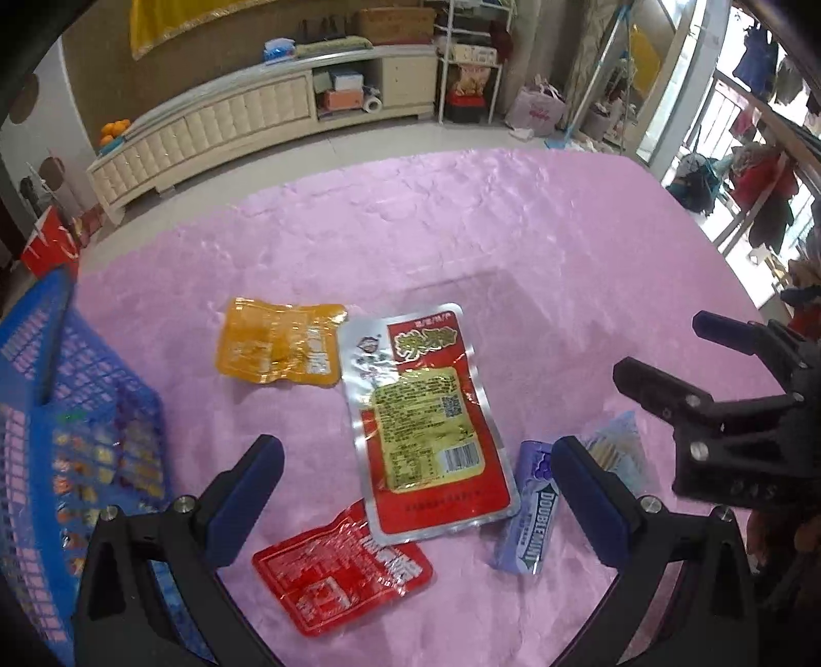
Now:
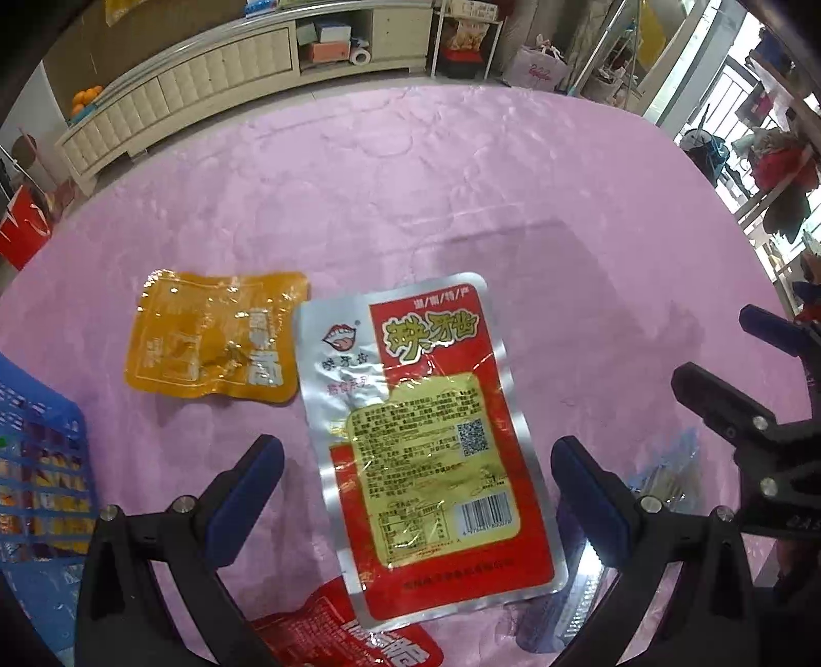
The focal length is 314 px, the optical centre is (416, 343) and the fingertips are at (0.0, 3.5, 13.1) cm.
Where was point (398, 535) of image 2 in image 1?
[402, 468]
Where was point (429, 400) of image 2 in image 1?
[424, 382]
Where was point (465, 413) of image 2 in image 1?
[447, 391]
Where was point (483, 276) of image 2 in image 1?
[460, 305]
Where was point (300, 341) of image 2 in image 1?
[342, 347]
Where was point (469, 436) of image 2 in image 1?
[449, 405]
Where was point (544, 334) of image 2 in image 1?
[501, 343]
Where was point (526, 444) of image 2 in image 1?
[488, 411]
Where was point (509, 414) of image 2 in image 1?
[476, 392]
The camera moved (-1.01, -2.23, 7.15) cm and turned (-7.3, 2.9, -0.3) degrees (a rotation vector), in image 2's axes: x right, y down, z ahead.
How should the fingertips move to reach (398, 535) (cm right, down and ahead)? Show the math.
Same point in image 1: (402, 468)
Lens distortion: too large to triangulate
Estimated depth ≈ 9.9 cm
Right of the camera ≈ -0.7 cm
Down from the camera ≈ 7.0 cm
Offset = (right, down, depth) - fingertips = (-0.7, 7.0, 9.9) - (0.0, 3.5, 13.1) = (-0.7, 3.5, -3.2) cm
Between the fingers? no
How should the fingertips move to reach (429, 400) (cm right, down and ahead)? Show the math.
Same point in image 1: (424, 382)
Lens distortion: small
With the camera's turn undone = (424, 382) rotated by (7.3, -2.9, 0.3) degrees = (408, 342)
Shift in y = 342 - 400 = -58 px
Pixels from centre = 342 - 343 = -1 px
Depth = (focal length × move down - pixels from centre × move ahead) / shift = (314 × (-2.23) - (-1) × 7.15) / (-58) = (-700.22 - (-7.15)) / (-58) = -693.07 / (-58) = 11.9 cm
Right of the camera = (x - centre x) × depth / focal length = (429 - 416) × 11.9 / 314 = 0.5 cm
Down from the camera = (y - centre y) × depth / focal length = (400 - 343) × 11.9 / 314 = 2.2 cm
Offset = (right, down, depth) - fingertips = (0.5, 2.2, 11.9) - (0.0, 3.5, 13.1) = (0.5, -1.3, -1.2) cm
Between the fingers? maybe
